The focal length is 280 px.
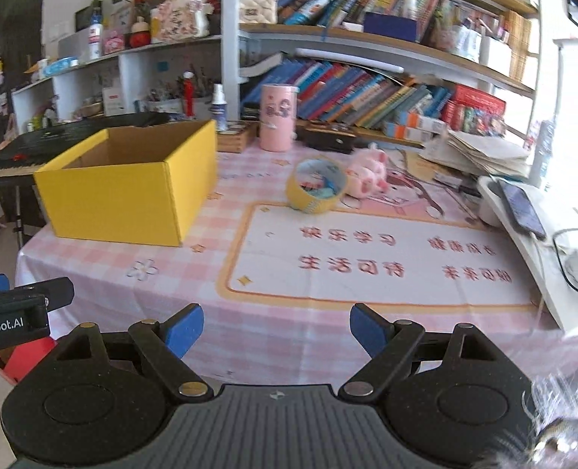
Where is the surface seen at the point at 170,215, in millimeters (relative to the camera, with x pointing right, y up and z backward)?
(-143, 24, -321)

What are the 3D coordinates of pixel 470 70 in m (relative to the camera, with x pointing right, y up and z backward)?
(0.588, 0.524, -0.645)

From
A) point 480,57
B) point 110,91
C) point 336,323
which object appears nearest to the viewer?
point 336,323

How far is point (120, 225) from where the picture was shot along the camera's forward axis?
12.96 inches

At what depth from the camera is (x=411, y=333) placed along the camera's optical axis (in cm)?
8.2

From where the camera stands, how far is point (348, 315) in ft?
0.923

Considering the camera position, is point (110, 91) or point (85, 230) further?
point (110, 91)

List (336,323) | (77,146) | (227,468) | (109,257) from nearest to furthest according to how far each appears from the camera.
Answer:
(227,468), (336,323), (109,257), (77,146)

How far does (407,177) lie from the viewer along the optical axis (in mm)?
603

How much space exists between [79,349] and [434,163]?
0.798 meters

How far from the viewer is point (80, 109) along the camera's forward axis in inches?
34.64

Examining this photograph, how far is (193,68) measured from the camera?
33.81 inches

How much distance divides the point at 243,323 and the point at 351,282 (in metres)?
0.132

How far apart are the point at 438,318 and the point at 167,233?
0.345 metres

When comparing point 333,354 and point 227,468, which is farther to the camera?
point 333,354

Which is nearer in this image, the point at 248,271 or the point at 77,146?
the point at 248,271

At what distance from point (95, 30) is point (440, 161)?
1.242 meters

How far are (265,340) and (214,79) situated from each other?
943 mm

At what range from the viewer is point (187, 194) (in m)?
0.357

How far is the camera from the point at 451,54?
553 mm

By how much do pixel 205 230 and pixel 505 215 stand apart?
0.491 m

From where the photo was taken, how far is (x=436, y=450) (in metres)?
0.034

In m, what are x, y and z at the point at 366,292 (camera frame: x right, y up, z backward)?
(0.090, -0.066, -0.310)
